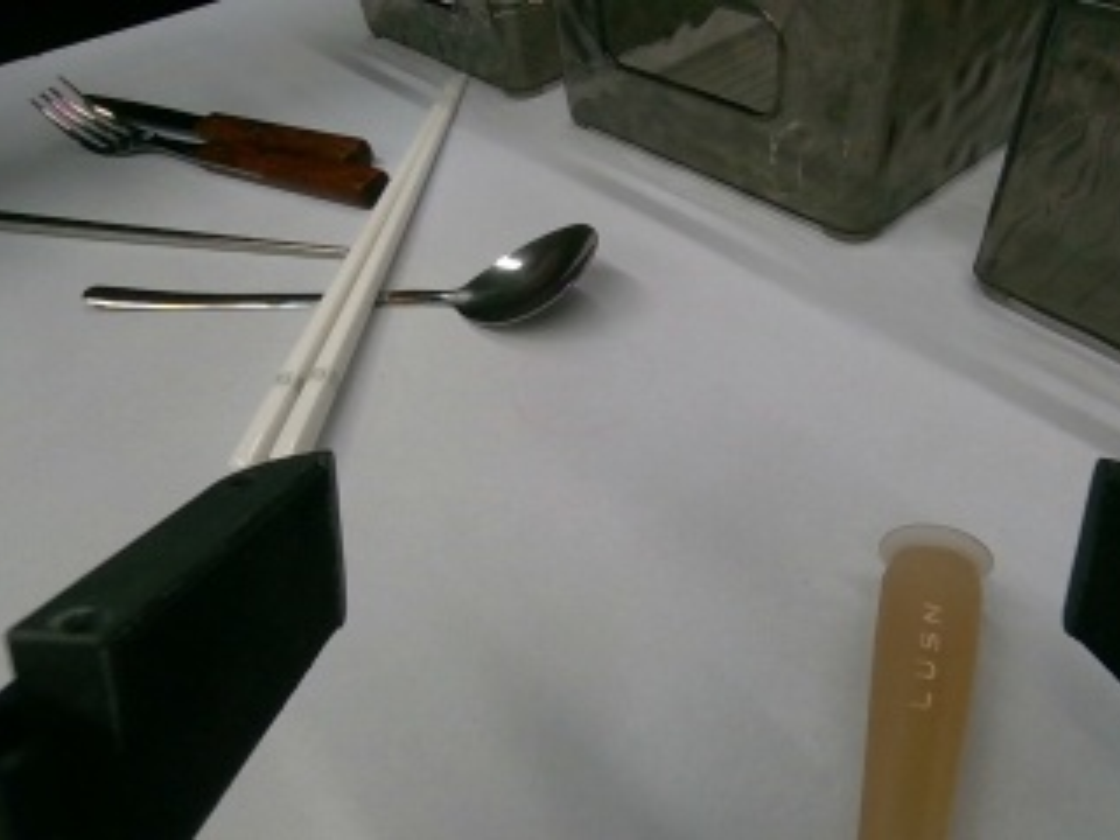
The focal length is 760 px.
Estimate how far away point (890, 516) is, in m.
0.167
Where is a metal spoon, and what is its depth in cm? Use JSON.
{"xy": [509, 292], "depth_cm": 22.2}
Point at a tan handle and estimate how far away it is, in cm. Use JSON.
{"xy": [929, 631], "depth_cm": 13.3}
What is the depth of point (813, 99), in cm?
21.9
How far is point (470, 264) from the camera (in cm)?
25.3
